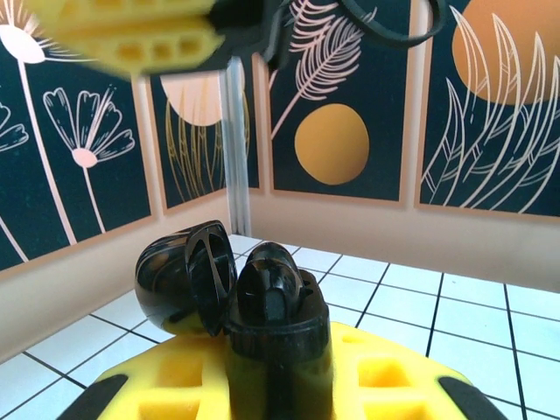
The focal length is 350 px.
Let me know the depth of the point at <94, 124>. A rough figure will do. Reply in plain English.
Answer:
It's 0.57 metres away.
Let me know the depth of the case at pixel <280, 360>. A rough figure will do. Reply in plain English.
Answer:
It's 0.06 metres away.
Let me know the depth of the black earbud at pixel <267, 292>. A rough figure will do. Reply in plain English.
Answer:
It's 0.06 metres away.
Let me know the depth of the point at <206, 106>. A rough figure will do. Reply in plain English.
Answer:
It's 0.81 metres away.
